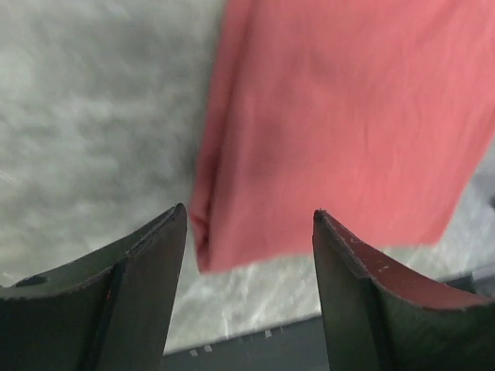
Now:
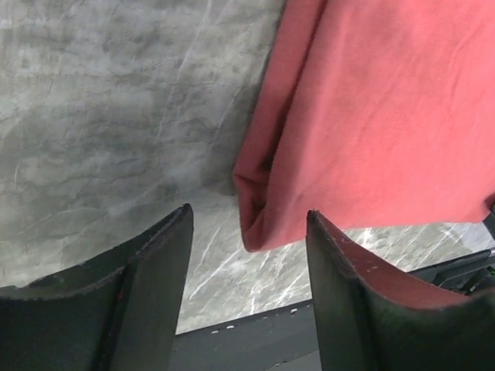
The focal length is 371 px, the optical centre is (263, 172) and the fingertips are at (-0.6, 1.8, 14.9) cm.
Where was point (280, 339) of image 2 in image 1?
[259, 362]
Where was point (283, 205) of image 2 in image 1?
[226, 236]
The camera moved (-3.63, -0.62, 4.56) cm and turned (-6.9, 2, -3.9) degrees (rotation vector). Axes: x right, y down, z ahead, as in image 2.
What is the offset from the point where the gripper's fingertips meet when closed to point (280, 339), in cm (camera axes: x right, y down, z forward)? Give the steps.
Same point in image 1: (259, 362)
Lens distortion: small
With the camera's turn undone = (259, 362) rotated by (6.9, -2, 3.9) degrees = (236, 308)
Parallax in x = 236 - 280 = -44 px
Pixels from centre = 236 - 263 = -27 px
Depth = (focal length * move right - pixels from centre * move ahead) / parallax = (371 * (-3.63) - (-27) * 4.56) / (-44) = (-1346.73 - (-123.12)) / (-44) = -1223.61 / (-44) = 27.8 cm
Right of the camera = (x - centre x) * depth / focal length = (280 - 263) * 27.8 / 371 = 1.3 cm
Down from the camera = (y - centre y) * depth / focal length = (339 - 172) * 27.8 / 371 = 12.5 cm
From the fingertips = (right, down, depth) - fingertips = (1.3, 12.5, 27.8) - (-0.6, 1.8, 14.9) = (1.9, 10.7, 12.9) cm
Between the fingers? no
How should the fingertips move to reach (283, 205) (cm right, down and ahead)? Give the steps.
Same point in image 1: (226, 236)
Lens distortion: small
With the camera's turn undone = (226, 236) rotated by (6.9, -2, 3.9) degrees = (211, 188)
Parallax in x = 211 - 283 = -72 px
Pixels from centre = 211 - 263 = -52 px
Depth = (focal length * move right - pixels from centre * move ahead) / parallax = (371 * (-3.63) - (-52) * 4.56) / (-72) = (-1346.73 - (-237.12)) / (-72) = -1109.61 / (-72) = 15.4 cm
Right of the camera = (x - centre x) * depth / focal length = (283 - 263) * 15.4 / 371 = 0.8 cm
Down from the camera = (y - centre y) * depth / focal length = (205 - 172) * 15.4 / 371 = 1.4 cm
From the fingertips = (right, down, depth) - fingertips = (0.8, 1.4, 15.4) - (-0.6, 1.8, 14.9) = (1.4, -0.4, 0.5) cm
Between the fingers? maybe
